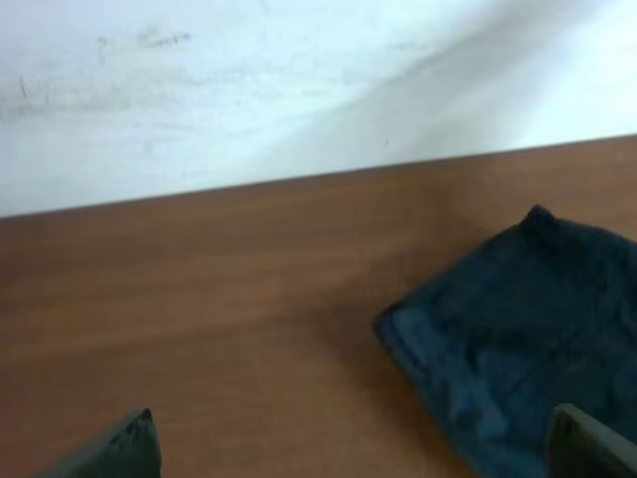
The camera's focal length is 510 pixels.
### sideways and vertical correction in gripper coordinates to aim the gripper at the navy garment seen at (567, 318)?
It's 17.7 centimeters to the right and 16.2 centimeters down in the gripper's frame.

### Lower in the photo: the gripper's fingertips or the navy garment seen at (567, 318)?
In the photo, the gripper's fingertips appear lower than the navy garment seen at (567, 318).

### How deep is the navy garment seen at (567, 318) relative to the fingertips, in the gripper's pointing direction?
Estimated 28.6 centimeters.

